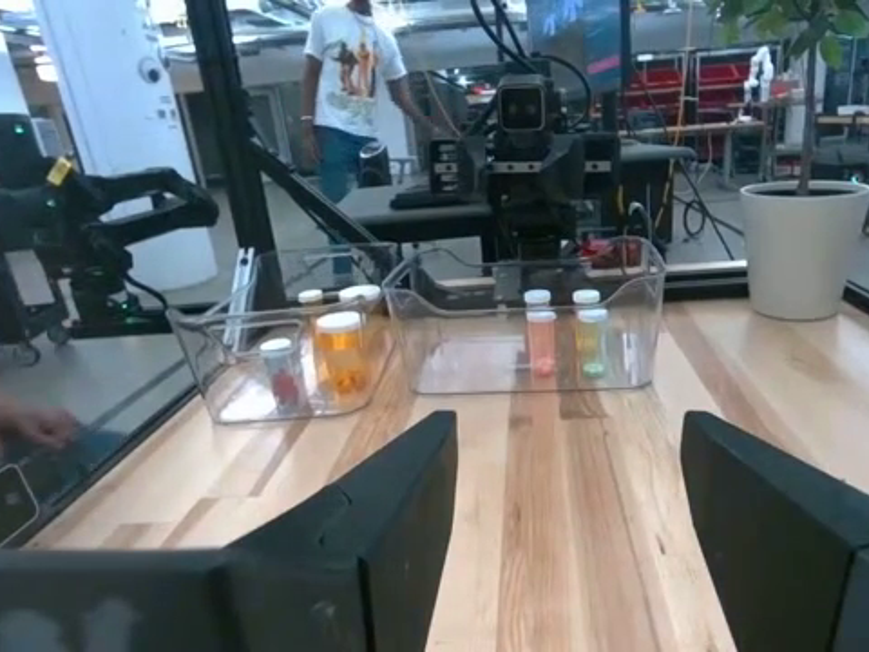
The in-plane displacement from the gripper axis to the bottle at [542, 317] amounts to 2.6 cm to the right and 12.4 cm down.
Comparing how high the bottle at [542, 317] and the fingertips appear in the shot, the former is higher.
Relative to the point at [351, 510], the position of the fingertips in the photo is higher.
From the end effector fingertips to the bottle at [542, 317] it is 42.7 cm.
